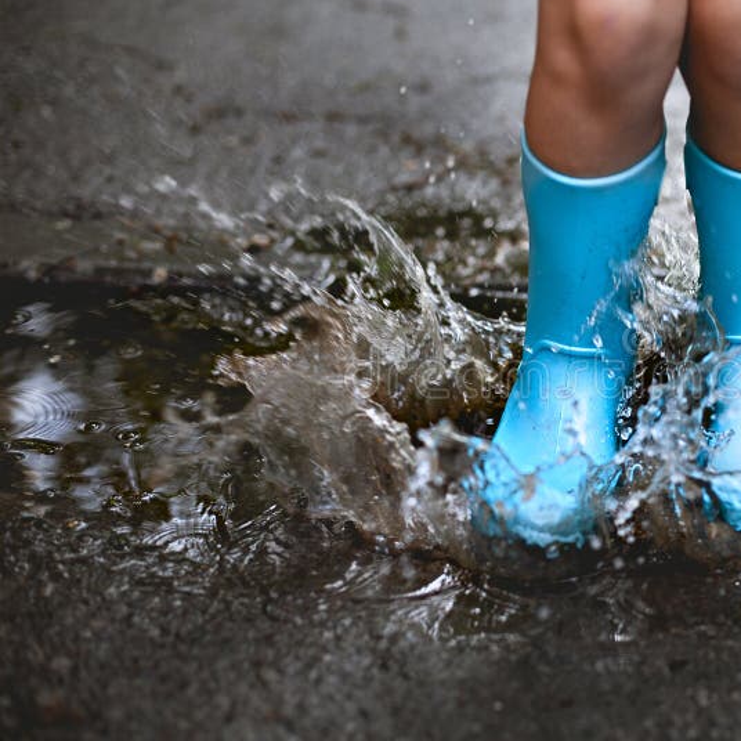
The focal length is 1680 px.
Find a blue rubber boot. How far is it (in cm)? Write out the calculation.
Position in the image: (568, 353)
Opposite edges: (532, 543), (602, 179)
Span in the image = sqrt((602 - 532)^2 + (543 - 179)^2) = 371 px
Actual span ≈ 22.7 cm
Depth = focal length * actual span / span in the image = 1680 * 22.7 / 371 = 102.8 cm
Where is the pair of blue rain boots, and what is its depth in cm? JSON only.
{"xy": [602, 343], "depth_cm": 105.6}
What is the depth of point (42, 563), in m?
0.98
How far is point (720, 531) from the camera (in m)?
1.01
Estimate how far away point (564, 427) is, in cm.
104.3
